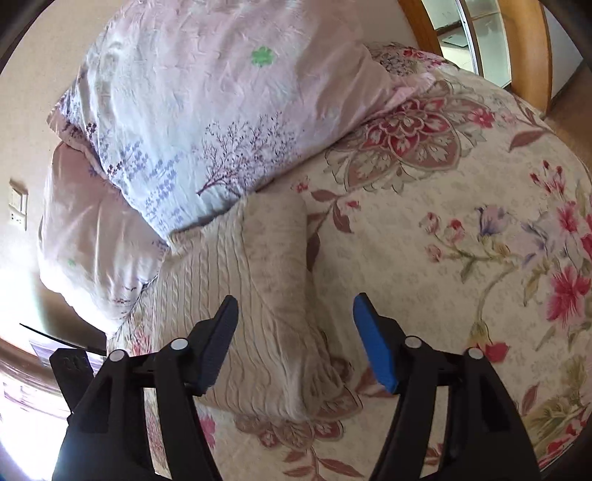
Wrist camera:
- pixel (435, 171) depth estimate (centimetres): 16.5
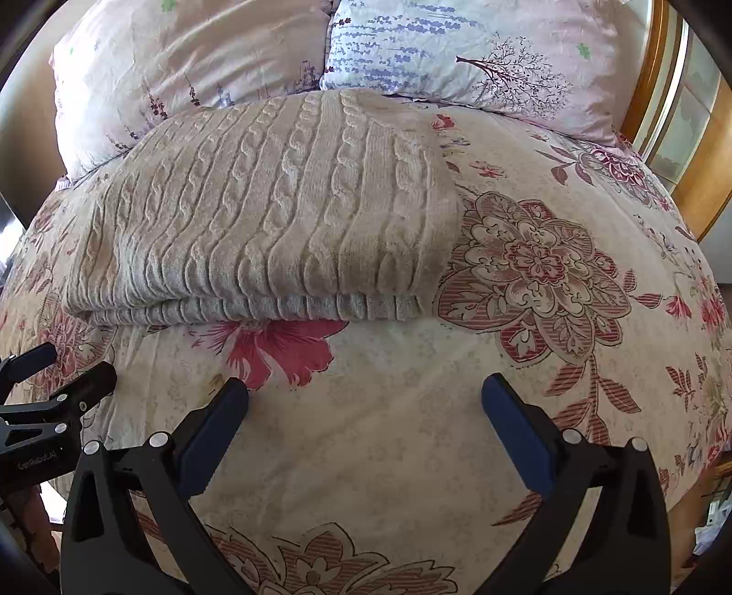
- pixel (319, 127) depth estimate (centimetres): 13.7
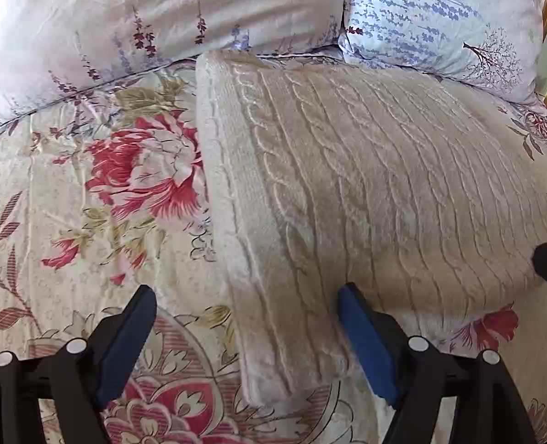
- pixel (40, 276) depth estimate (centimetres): 14.5
